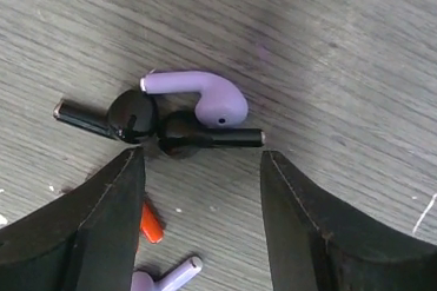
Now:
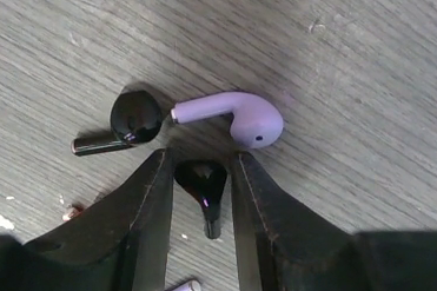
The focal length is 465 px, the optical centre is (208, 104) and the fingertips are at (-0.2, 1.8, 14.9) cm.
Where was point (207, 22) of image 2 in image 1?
out of view
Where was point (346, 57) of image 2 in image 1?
[314, 1]
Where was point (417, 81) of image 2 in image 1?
[388, 17]
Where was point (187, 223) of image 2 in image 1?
[179, 195]
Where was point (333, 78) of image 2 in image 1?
[305, 24]
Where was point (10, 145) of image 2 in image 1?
out of view
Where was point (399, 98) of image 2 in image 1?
[373, 36]
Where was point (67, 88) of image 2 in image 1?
[42, 68]
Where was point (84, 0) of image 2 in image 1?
out of view
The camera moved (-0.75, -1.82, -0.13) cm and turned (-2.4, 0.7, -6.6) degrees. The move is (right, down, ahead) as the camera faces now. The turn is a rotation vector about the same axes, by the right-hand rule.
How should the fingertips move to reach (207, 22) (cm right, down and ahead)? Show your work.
Same point in image 1: out of view, so can't triangulate
Depth by eye ≈ 13.2 cm
Right of the camera = (x − centre x) × depth ÷ focal length = (207 − 208) × 13.2 ÷ 465 = 0.0 cm
Down from the camera = (y − centre y) × depth ÷ focal length = (22 − 104) × 13.2 ÷ 465 = -2.3 cm
From the fingertips = (right, down, depth) − fingertips = (0.0, -2.3, 13.2) − (-0.2, 1.8, 14.9) = (0.2, -4.1, -1.7) cm
If I closed now, would that point be between the fingertips? no
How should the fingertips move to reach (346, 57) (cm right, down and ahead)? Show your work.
Same point in image 1: (314, 1)
Lens distortion: small
With the camera's turn undone = (314, 1) rotated by (2.4, -0.7, 6.6) degrees = (321, -7)
Disparity in y = -7 − 57 = -64 px
Pixels from centre = -7 − 104 = -111 px
Depth = (focal length × move down − pixels from centre × move ahead) ÷ disparity = (465 × (-1.82) − (-111) × (-0.13)) ÷ (-64) = (-846.3 − 14.43) ÷ (-64) = -860.73 ÷ (-64) = 13.4 cm
Right of the camera = (x − centre x) × depth ÷ focal length = (346 − 208) × 13.4 ÷ 465 = 4.0 cm
Down from the camera = (y − centre y) × depth ÷ focal length = (57 − 104) × 13.4 ÷ 465 = -1.4 cm
From the fingertips = (right, down, depth) − fingertips = (4.0, -1.4, 13.4) − (-0.2, 1.8, 14.9) = (4.2, -3.2, -1.5) cm
If I closed now, would that point be between the fingertips? no
